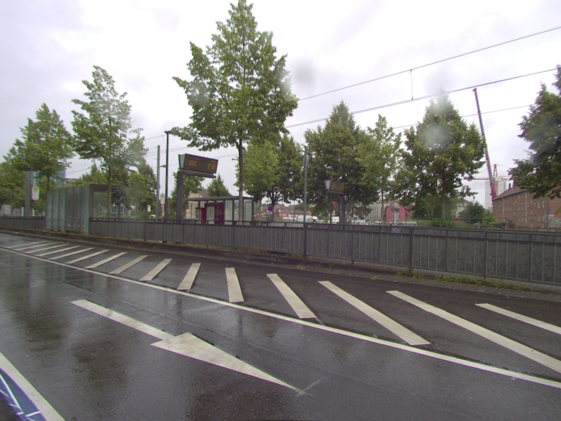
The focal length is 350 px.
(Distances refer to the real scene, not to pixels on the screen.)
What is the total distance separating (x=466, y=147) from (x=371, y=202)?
10.4 metres

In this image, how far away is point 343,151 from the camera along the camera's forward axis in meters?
32.5

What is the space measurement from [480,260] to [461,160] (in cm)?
2465

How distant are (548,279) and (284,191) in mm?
33520

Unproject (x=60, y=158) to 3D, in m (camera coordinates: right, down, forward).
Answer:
(-15.54, -3.59, 24.73)

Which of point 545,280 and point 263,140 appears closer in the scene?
point 545,280

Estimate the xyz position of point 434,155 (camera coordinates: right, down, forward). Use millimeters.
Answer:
(12718, -4368, 28677)

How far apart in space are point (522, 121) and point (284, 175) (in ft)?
71.9

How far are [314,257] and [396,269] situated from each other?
2385 mm

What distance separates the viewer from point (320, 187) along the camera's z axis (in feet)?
125

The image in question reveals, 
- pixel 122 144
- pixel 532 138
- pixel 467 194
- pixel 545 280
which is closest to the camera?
pixel 545 280

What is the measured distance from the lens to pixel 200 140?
41.6 feet

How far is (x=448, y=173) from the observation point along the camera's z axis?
30333 millimetres

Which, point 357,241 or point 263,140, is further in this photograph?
point 263,140

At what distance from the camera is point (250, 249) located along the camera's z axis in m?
10.7

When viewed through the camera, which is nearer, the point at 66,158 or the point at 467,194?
the point at 66,158

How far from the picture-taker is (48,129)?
2392 centimetres

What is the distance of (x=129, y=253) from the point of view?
45.3 ft

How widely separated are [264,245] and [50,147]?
20.4 m

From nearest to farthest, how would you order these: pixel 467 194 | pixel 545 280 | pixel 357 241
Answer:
pixel 545 280
pixel 357 241
pixel 467 194

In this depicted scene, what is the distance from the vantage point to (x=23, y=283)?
7.89 m

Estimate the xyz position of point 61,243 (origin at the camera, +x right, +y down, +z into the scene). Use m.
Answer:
(-12.01, 1.74, 19.23)

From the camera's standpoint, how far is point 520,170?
26.0m
